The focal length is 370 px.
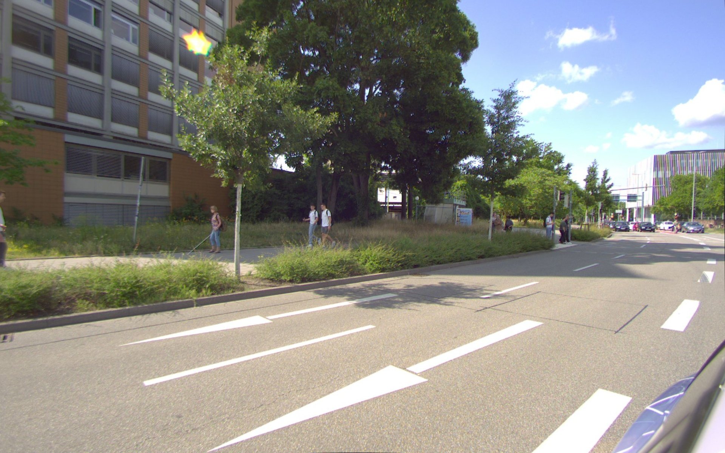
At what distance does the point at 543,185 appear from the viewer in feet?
158

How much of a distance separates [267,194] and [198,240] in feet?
43.1

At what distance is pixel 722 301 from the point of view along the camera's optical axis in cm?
699

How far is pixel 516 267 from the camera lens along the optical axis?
39.1 feet

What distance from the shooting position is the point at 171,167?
925 inches

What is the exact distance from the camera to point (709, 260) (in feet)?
45.8

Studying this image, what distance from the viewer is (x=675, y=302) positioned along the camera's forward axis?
271 inches

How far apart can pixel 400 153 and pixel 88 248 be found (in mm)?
14553

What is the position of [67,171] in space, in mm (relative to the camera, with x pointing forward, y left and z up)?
(18600, 14411, 2420)

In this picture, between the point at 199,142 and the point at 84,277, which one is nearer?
the point at 84,277

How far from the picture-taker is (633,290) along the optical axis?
8.09 m

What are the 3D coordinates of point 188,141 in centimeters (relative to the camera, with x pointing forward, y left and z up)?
(808, 365, 167)

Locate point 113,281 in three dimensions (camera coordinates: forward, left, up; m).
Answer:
(6.11, 3.99, -0.94)

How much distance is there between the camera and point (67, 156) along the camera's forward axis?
1871 cm

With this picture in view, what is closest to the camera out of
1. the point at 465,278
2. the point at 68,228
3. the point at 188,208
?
the point at 465,278

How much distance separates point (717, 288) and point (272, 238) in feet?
47.1

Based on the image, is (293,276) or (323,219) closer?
(293,276)

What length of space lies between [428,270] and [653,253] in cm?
1287

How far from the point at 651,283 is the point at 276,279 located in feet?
29.6

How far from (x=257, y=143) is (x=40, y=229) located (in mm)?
13074

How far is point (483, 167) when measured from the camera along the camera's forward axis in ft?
49.9

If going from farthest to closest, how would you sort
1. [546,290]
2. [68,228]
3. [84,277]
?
[68,228] > [546,290] > [84,277]

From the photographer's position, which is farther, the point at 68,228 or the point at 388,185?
the point at 388,185
